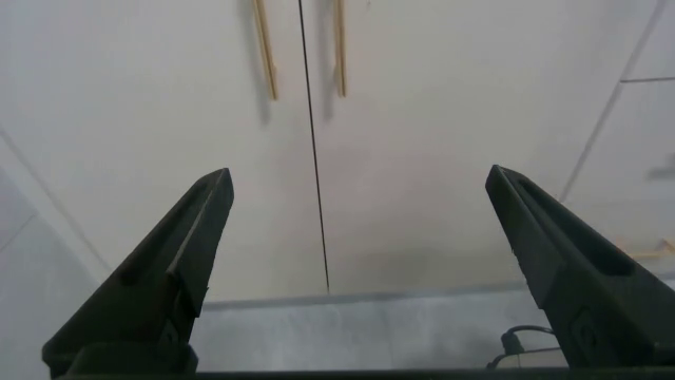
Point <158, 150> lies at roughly 463 millimeters from the camera.
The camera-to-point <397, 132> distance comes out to 463 millimeters.
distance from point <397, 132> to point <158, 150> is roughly 324 millimeters
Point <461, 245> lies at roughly 631 millimeters from the camera.
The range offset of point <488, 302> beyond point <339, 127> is 360 millimeters.
